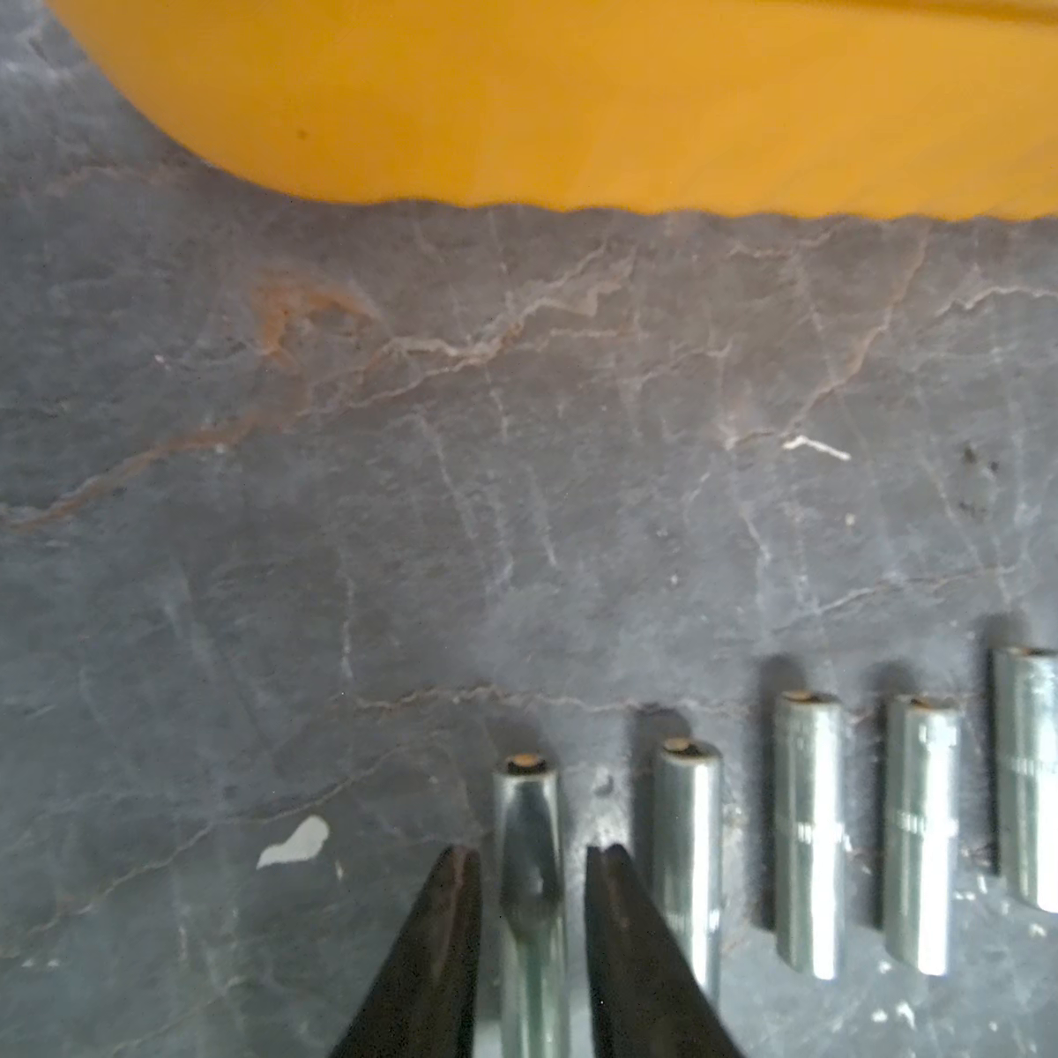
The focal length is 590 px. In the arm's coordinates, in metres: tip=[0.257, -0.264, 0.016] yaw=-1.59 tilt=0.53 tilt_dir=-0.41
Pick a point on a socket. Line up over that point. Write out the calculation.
Socket: pixel (529, 853)
Where the gripper would land: (528, 863)
Gap right in the picture: about 0.001 m
Gap up in the picture: about 0.002 m
Picture right, in the arm's axes = (cos(yaw), sin(yaw)) = (cos(-1.59), sin(-1.59)) = (-0.019, -1.000)
Picture up, in the arm's axes = (-sin(yaw), cos(yaw)) = (1.000, -0.019)
Move = gap right * picture right + gap up * picture up = 0.001 * (-0.019, -1.000) + 0.002 * (1.000, -0.019) = (0.002, -0.001) m
Goal = tip + move = (0.257, -0.264) + (0.002, -0.001) = (0.259, -0.265) m
Distance to move = sqrt(0.002^2 + (-0.001)^2) = 0.002 m
Lined up before moving (within 0.02 m)? 0.002 < 0.02, so yes
